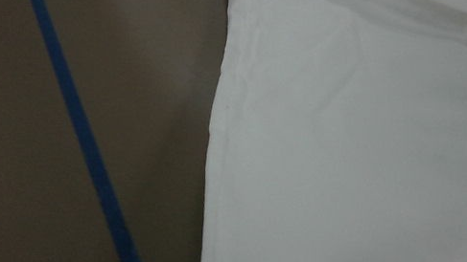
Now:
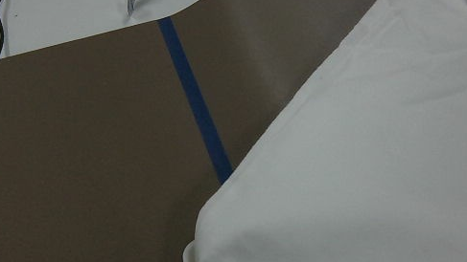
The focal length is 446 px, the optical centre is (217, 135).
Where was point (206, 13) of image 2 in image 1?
out of view
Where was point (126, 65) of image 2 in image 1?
out of view
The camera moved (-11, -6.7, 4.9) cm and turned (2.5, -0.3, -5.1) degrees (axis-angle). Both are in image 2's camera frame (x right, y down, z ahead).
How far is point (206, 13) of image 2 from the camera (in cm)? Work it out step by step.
Same point in image 1: out of view, so can't triangulate
Estimated depth ≈ 33.9 cm
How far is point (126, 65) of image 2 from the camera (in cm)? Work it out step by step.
Same point in image 1: out of view, so can't triangulate
Estimated depth ≈ 31.7 cm
